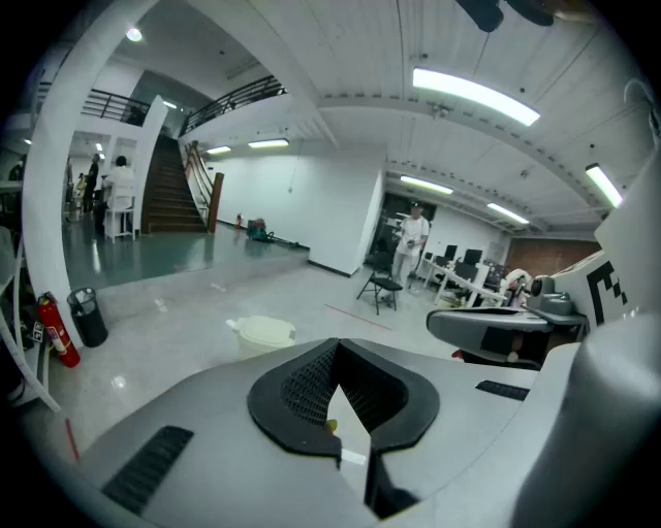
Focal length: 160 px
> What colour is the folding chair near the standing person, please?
Black
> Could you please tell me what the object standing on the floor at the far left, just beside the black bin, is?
A fire extinguisher
> Based on this photo, what's the distance between pixel x=370, y=326 and the bin located at x=263, y=332?
about 1.27 m
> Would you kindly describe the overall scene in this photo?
This is a wide-angle view of a large indoor workspace with white walls, a pale shiny floor and long ceiling lights. A staircase leads up to a railed upper level on the left, while desks with monitors and a standing person are on the right. Part of a grey and black device fills the foreground.
